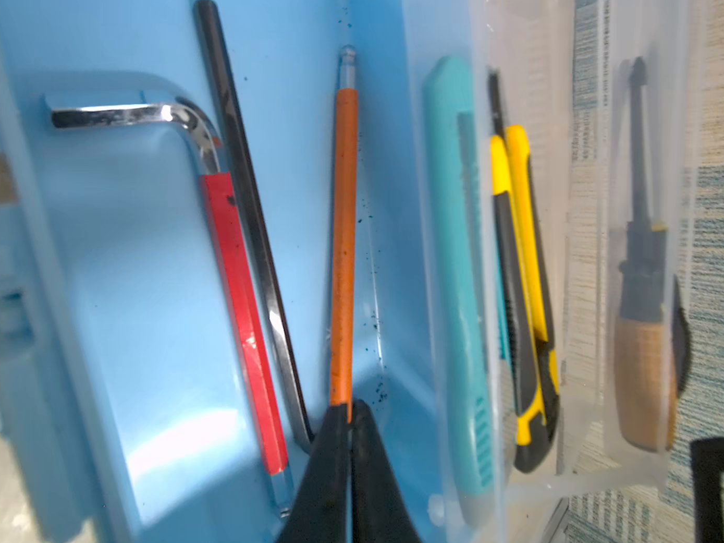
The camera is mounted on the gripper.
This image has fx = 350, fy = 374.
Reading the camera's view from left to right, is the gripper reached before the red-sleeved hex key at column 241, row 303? no
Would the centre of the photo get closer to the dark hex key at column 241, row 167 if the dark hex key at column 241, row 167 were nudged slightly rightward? yes
